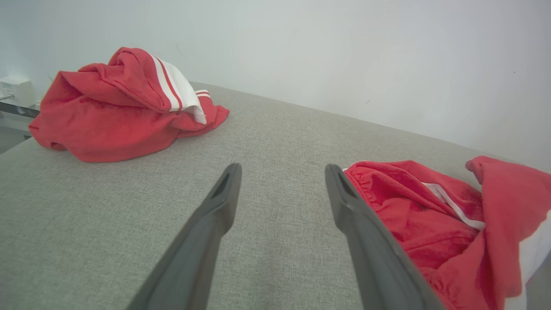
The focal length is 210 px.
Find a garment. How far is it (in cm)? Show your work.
Location: (123, 106)
Edges: (107, 64), (142, 155)
Span in pixels = √((142 - 107)² + (155 - 64)²) = 97 px
True span ≈ 9.7 cm
Depth = focal length × true span / span in pixels = 210 × 9.7 / 97 = 21.0 cm
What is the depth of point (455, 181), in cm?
25.2
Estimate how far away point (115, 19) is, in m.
0.569
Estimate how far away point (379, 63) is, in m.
0.577
